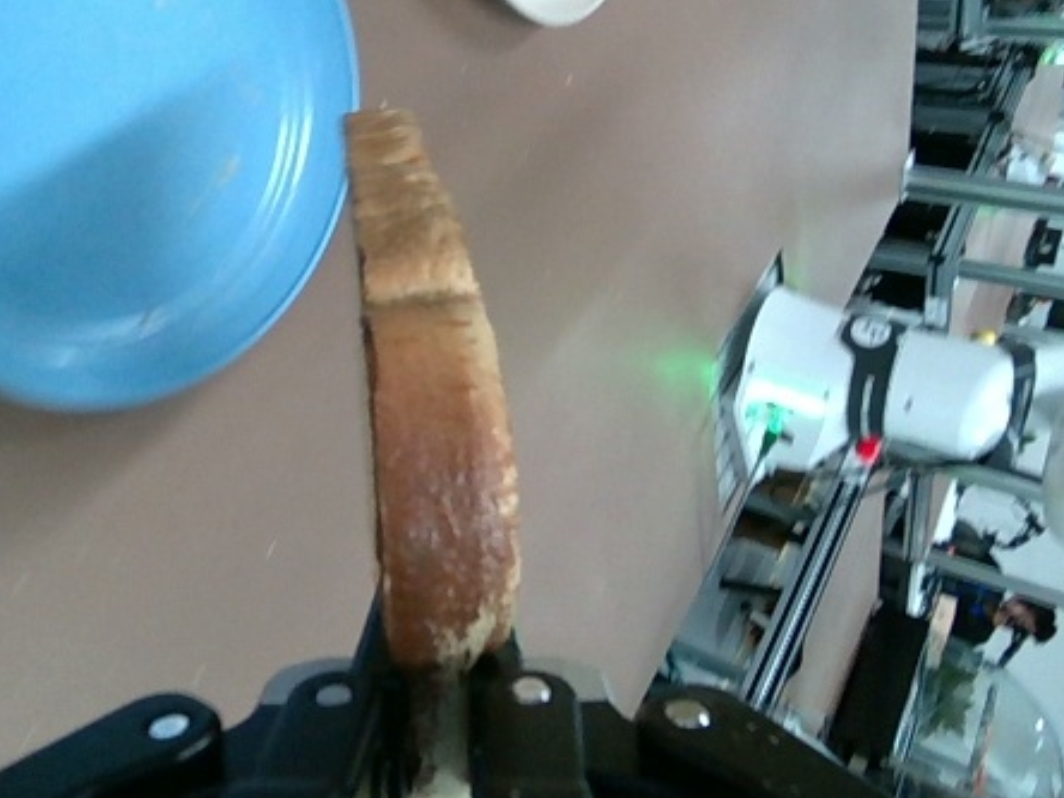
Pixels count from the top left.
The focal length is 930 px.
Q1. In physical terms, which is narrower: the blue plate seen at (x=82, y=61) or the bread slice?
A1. bread slice

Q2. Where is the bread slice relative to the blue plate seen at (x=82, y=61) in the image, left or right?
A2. right

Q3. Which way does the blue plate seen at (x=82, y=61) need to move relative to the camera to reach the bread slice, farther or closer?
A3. closer

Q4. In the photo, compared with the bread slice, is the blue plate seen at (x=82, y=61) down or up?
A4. up

